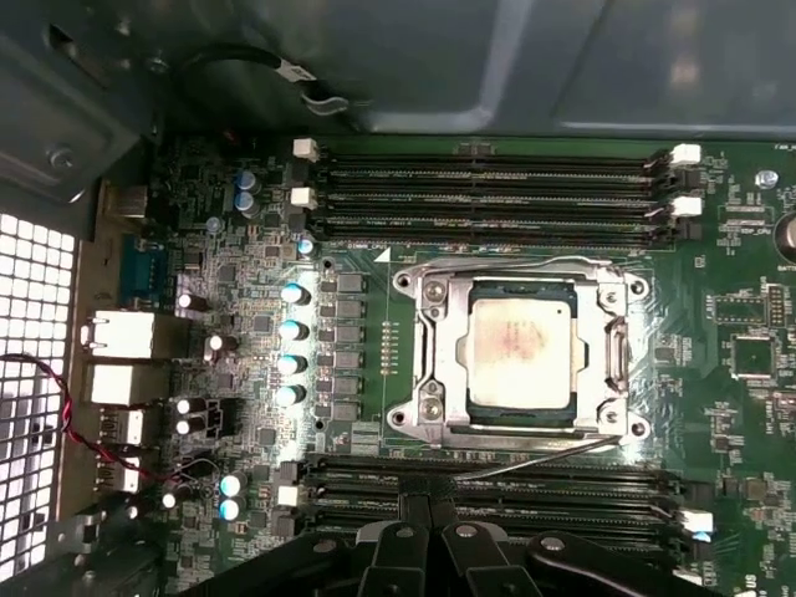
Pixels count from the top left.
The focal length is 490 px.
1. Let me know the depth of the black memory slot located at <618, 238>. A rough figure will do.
8 in
